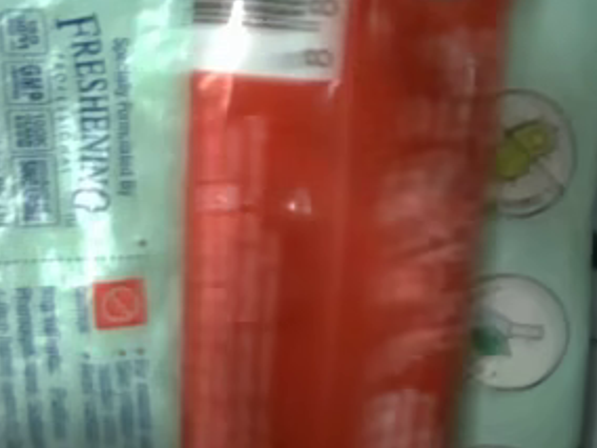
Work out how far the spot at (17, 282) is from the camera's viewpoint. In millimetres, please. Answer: In camera coordinates, the spot at (17, 282) has a depth of 78 mm.
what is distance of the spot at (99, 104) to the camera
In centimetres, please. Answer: Seen from the camera, the spot at (99, 104) lies at a depth of 7.5 cm.
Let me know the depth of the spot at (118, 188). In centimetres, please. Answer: The z-distance from the camera to the spot at (118, 188) is 7.5 cm.
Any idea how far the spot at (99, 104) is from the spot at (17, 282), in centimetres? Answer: Between the spot at (99, 104) and the spot at (17, 282), the distance is 2.2 cm.
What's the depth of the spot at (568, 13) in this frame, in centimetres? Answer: From the viewpoint of this photo, the spot at (568, 13) is 6.6 cm away.
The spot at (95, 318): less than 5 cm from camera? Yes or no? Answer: No
